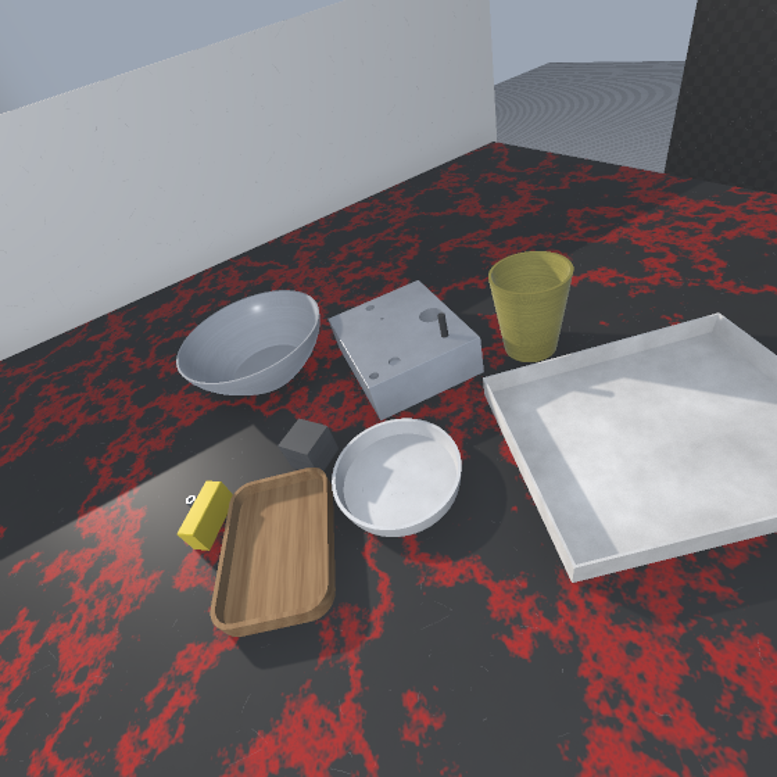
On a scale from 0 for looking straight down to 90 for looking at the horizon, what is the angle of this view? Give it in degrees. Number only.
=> 48
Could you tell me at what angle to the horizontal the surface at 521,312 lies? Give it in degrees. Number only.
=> 83
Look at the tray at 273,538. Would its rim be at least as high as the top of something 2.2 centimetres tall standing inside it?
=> No
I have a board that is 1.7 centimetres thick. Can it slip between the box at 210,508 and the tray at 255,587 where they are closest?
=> No
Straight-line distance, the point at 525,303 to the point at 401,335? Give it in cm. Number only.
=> 14.2
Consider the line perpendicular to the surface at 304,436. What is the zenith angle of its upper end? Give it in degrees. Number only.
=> 0
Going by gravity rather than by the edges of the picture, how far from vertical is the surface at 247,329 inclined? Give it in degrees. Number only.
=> 39
